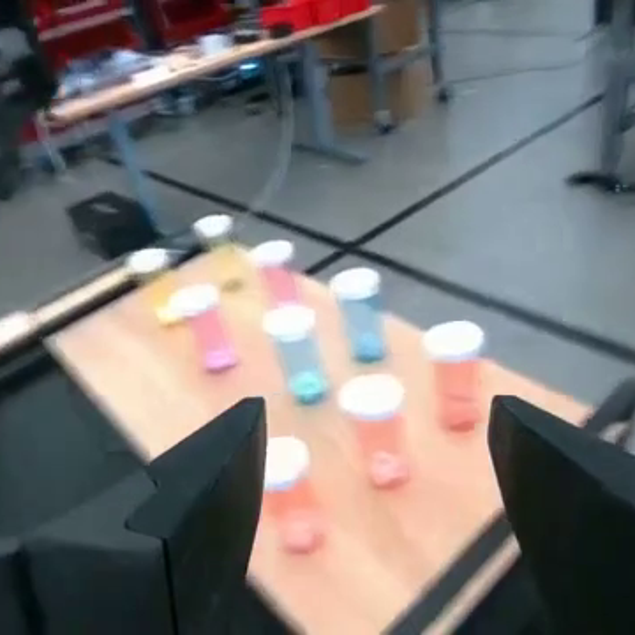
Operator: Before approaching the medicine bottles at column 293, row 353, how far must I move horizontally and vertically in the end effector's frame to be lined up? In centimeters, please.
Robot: left 3 cm, down 8 cm
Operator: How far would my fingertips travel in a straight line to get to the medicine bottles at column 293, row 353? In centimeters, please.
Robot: 24 cm
